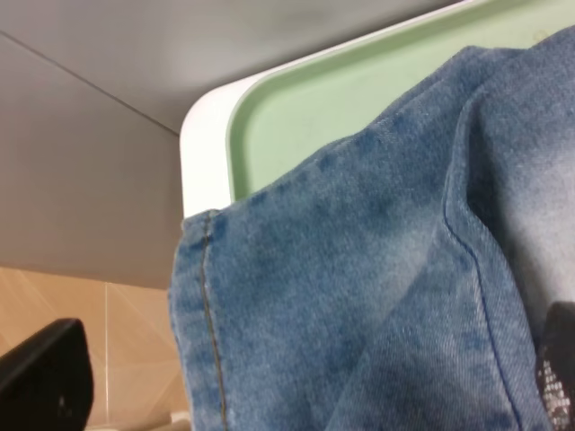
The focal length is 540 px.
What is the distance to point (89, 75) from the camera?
0.316 metres

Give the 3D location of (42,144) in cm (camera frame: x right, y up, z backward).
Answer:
(-16.8, 4.8, -37.8)

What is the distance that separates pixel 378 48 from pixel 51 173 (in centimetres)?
27.1

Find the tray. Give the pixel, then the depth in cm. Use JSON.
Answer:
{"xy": [305, 108], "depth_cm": 30.2}

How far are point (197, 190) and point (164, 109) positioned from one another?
7.9 cm

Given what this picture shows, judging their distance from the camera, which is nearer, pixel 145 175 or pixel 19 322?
pixel 145 175

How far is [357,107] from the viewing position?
0.289 meters

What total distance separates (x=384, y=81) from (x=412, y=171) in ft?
0.283

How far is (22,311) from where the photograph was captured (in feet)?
4.507

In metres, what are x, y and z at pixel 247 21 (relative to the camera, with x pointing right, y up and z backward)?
(-0.021, 0.101, -0.289)

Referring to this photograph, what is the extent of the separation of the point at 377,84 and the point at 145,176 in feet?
0.787

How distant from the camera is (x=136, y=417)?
1.169 metres

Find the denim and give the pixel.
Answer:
[359,251]

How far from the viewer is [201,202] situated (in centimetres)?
30.5

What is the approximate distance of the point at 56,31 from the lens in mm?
278

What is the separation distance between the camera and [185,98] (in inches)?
13.66

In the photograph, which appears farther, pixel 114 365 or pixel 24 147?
pixel 114 365

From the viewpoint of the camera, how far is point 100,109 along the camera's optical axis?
1.143 ft

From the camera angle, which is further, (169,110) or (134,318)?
(134,318)
